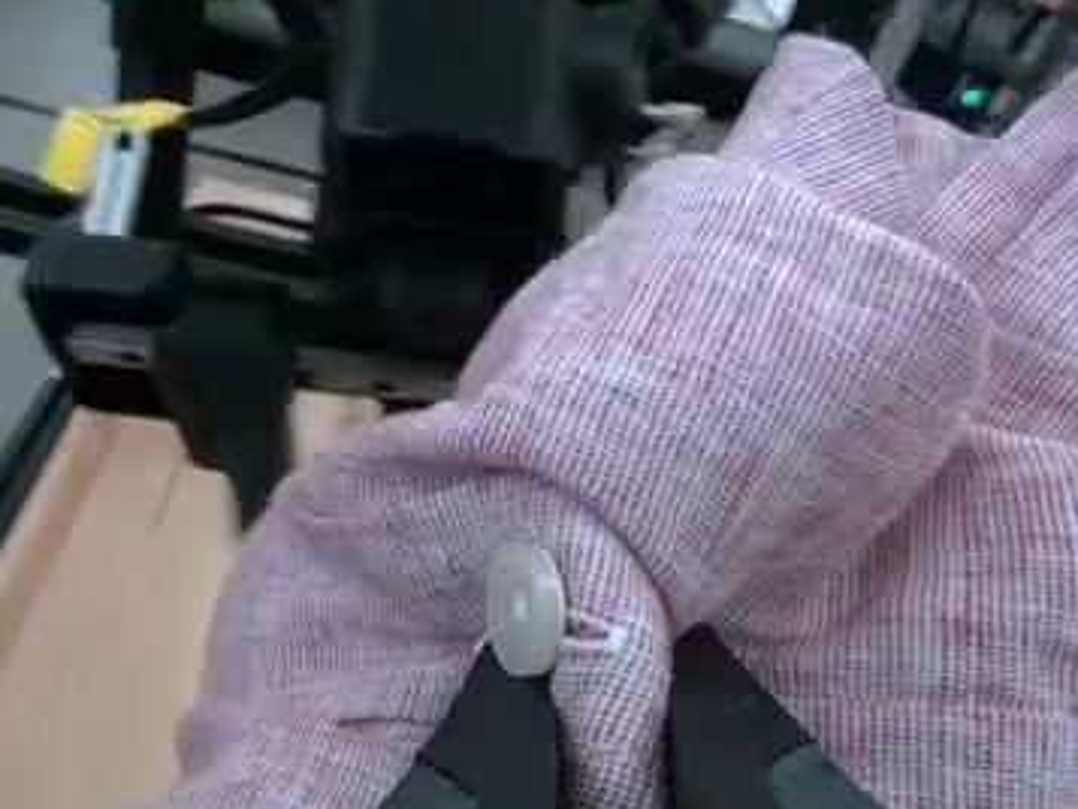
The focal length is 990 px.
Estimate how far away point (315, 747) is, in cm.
10.4
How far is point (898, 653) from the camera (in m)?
0.101
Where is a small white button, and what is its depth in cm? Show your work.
Pixel: (526, 578)
Opposite edges: (526, 547), (526, 674)
Size in the image = 674 - 547 = 127 px
Physical size: about 1.2 cm
Depth = focal length * physical size / size in the image = 990 * 1.2 / 127 = 9.4 cm
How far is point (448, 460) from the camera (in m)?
0.100
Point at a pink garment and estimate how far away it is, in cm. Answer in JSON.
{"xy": [840, 412], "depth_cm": 9.4}
